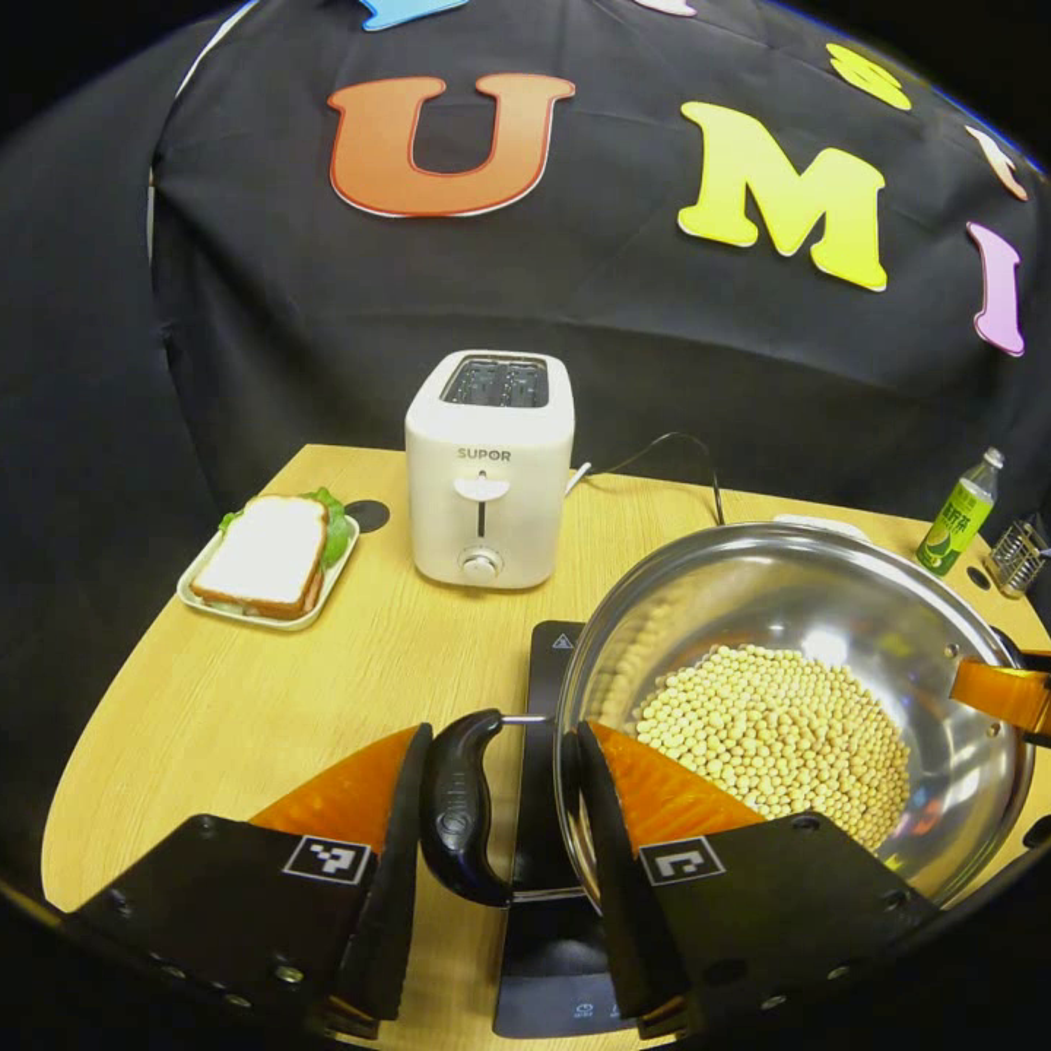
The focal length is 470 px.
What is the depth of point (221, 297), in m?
0.453
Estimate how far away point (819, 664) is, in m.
0.210
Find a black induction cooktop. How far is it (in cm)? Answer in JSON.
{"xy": [545, 672], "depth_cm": 26.9}
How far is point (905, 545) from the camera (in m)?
0.463
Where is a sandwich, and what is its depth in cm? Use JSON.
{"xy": [267, 562], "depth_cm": 31.6}
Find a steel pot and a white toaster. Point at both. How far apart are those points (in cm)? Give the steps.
Steel pot: pixel (873, 613), depth ≈ 20.3 cm
White toaster: pixel (486, 467), depth ≈ 29.3 cm
Offset across the image ≈ 24.2 cm
Depth offset = 29.3 - 20.3 = 9.0 cm
Total distance = √(offset across the image² + depth offset²) = √(24.2² + 9.0²) = 25.8 cm
